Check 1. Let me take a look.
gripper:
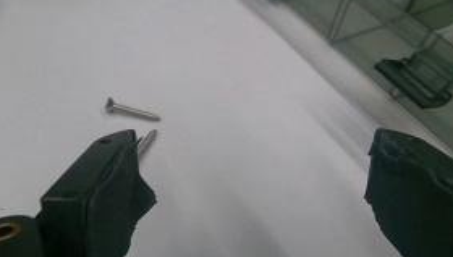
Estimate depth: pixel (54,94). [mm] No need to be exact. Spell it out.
One hundred sixty-three millimetres
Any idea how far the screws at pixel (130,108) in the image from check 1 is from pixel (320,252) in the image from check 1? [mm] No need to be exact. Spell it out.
One hundred millimetres
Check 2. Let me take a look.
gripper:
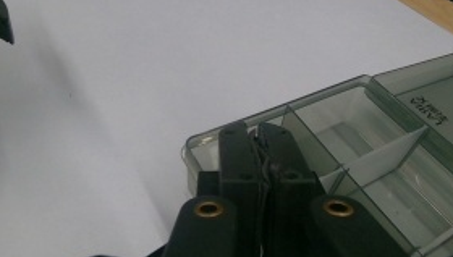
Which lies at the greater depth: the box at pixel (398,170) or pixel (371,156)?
The box at pixel (398,170)
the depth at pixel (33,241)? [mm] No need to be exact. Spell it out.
One hundred seventy-nine millimetres
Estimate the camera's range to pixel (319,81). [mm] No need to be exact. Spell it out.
Two hundred eighty millimetres
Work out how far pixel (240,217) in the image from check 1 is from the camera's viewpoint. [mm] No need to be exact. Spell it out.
One hundred thirty-five millimetres
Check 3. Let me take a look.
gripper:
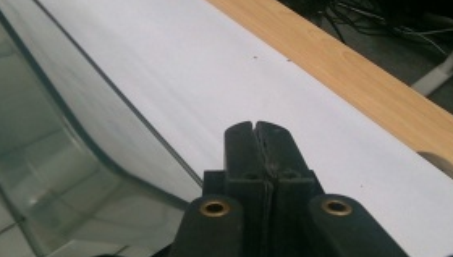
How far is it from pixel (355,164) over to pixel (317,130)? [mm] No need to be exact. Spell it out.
Thirty-seven millimetres
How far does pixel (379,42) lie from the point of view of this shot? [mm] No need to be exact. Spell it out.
One thousand five hundred ninety-nine millimetres
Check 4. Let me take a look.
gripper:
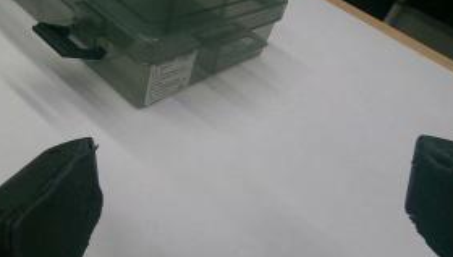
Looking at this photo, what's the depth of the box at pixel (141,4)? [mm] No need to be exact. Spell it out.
One hundred ninety-eight millimetres
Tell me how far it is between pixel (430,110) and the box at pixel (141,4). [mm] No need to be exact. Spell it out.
Two hundred fifty-one millimetres
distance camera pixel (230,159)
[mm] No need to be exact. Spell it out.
One hundred ninety-three millimetres
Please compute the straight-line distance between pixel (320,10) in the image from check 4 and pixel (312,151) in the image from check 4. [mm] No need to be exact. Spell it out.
Two hundred twenty-seven millimetres
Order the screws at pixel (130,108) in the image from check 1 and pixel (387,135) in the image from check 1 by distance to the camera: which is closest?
Pixel (387,135) in the image from check 1
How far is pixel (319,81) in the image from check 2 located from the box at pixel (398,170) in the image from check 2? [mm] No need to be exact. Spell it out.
Ninety-two millimetres
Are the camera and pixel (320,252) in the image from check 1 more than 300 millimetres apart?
Nope
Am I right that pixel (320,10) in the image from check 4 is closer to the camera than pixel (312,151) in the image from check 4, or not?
Nope
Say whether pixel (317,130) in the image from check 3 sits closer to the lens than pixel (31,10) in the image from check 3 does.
Yep
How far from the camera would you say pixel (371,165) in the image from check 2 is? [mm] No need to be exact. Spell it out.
One hundred ninety-three millimetres
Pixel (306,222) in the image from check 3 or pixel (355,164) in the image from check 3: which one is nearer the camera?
Pixel (306,222) in the image from check 3
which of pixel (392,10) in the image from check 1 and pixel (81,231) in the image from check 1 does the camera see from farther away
Pixel (392,10) in the image from check 1
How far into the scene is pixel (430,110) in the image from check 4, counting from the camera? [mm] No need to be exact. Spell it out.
Three hundred millimetres
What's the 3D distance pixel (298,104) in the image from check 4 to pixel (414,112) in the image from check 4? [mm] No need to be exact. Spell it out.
One hundred eleven millimetres
